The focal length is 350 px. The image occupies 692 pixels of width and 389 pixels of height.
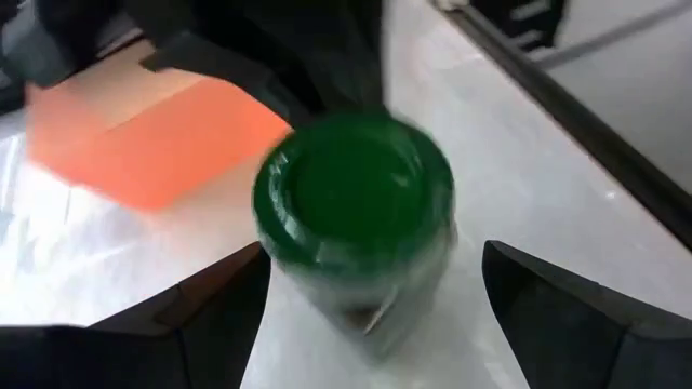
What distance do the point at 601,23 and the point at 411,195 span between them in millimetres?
1831

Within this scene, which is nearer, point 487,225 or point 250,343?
point 250,343

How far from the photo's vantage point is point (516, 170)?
193mm

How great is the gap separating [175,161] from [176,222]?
0.040 metres

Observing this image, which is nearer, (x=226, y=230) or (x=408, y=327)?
(x=408, y=327)

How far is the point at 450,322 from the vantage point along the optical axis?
0.522 feet

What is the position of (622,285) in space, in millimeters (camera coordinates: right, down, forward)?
(120, 39, 152)

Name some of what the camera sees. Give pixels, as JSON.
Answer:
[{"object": "small round green-lidded glass jar", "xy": [355, 220]}]

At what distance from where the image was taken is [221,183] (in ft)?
0.776

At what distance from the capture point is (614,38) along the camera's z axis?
135.8 centimetres

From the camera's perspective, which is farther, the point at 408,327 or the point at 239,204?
the point at 239,204

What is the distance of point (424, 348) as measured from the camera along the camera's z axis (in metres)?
0.156

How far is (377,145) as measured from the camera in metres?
0.080

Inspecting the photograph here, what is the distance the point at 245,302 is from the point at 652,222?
18.6 cm

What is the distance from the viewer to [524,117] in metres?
0.211

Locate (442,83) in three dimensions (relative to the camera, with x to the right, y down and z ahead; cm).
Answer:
(6.5, -7.9, 24.2)

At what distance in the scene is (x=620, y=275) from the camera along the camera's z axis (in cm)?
15.4

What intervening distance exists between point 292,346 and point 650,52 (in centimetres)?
171.3
